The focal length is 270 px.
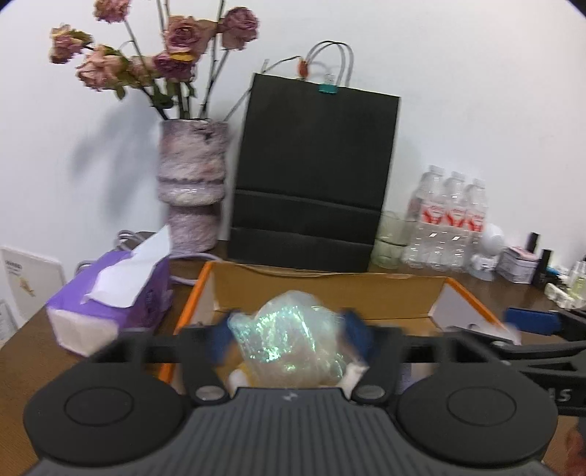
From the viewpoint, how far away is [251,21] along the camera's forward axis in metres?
0.291

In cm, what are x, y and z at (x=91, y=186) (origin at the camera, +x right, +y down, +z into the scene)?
(-50.3, -15.0, 54.2)

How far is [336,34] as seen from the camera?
43.2 cm

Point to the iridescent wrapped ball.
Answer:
[289, 344]

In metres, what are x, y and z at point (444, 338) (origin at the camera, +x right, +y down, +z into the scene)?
(0.056, 0.034, 0.084)

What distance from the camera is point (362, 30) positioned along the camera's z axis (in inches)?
16.73

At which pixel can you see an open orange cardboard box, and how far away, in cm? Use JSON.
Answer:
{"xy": [330, 289], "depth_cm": 33.7}

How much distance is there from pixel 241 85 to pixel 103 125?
35.2 centimetres

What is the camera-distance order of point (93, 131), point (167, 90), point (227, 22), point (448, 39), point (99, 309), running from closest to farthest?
1. point (99, 309)
2. point (227, 22)
3. point (167, 90)
4. point (448, 39)
5. point (93, 131)

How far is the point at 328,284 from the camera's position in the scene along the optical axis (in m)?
0.334

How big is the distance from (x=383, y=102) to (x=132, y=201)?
565 mm

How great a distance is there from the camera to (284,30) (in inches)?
16.90

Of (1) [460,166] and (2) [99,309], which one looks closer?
(2) [99,309]

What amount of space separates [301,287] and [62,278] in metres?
0.804

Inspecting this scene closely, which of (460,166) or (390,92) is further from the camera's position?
(460,166)

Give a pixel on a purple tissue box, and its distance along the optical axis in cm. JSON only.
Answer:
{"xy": [110, 300], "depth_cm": 19.4}

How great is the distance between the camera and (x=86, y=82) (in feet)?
0.832

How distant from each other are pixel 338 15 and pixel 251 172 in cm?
39.8

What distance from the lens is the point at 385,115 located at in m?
0.393

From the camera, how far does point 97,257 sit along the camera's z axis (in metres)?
0.611
